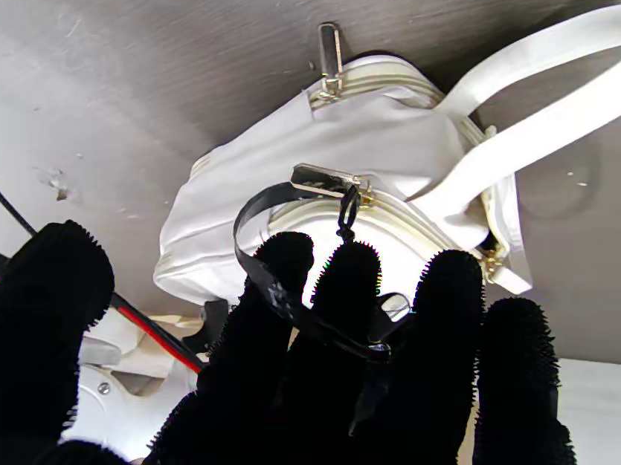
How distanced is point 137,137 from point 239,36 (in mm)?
162

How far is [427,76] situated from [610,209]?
0.163 meters

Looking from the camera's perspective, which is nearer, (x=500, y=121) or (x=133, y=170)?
(x=500, y=121)

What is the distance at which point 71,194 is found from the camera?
0.506m

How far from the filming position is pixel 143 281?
793mm

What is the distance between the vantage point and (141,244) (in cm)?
59.7

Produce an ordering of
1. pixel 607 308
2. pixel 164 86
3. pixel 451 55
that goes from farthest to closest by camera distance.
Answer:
pixel 607 308 > pixel 164 86 > pixel 451 55

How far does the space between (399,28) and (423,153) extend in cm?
6.8

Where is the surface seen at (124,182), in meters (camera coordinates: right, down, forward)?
(-0.205, -0.055, 0.432)

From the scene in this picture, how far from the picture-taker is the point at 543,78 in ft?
0.706

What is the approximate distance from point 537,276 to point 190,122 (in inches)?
13.11

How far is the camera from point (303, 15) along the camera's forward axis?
214 millimetres

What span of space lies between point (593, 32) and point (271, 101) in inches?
6.80

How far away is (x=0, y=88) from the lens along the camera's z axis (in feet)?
1.107

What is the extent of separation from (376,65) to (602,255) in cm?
24.7

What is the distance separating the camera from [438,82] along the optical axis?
0.760ft

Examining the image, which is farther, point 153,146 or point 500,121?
point 153,146

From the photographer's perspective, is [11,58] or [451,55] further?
[11,58]

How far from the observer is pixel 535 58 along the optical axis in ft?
0.635

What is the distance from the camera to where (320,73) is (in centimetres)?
24.4

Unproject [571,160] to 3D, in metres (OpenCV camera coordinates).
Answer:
(0.156, -0.043, 0.258)

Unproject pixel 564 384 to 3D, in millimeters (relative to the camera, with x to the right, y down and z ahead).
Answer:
(310, 187, 522)

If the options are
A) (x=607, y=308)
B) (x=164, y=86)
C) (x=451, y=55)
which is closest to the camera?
(x=451, y=55)
